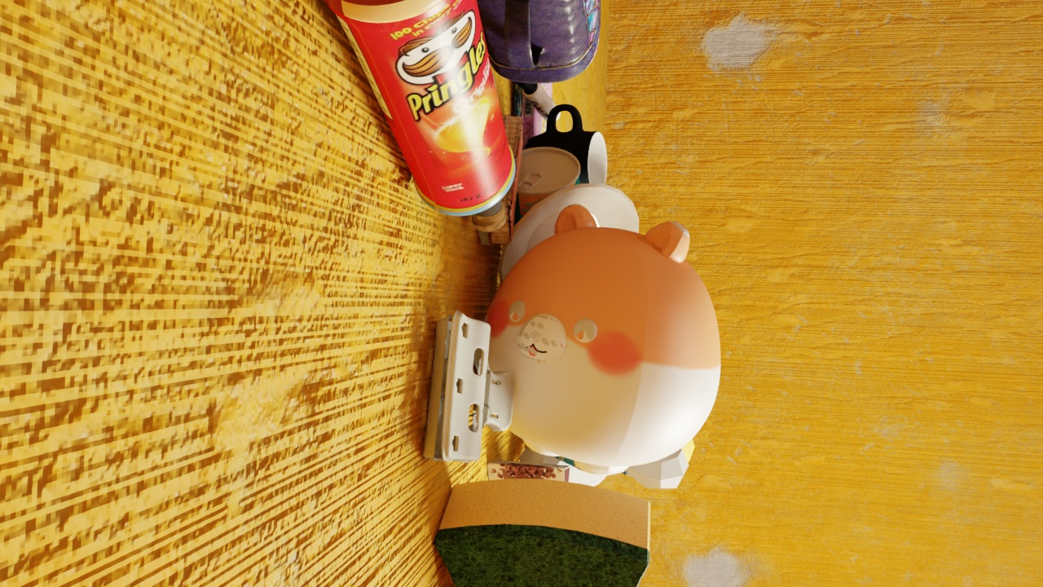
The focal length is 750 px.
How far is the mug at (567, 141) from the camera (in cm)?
100.2
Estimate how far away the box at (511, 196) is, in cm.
86.4
